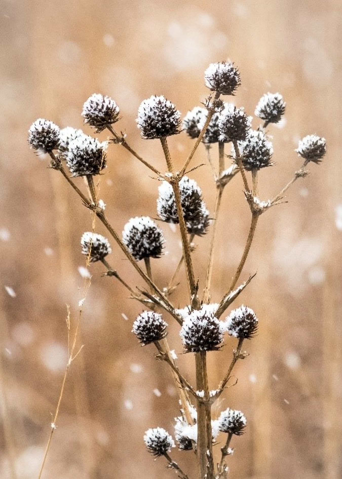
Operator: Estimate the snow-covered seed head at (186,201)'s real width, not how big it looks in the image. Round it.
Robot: About 2 centimeters across.
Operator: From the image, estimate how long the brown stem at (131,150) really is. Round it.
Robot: Estimated 3 centimeters.
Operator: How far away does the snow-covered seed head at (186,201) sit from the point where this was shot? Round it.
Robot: The depth is 37 centimeters.
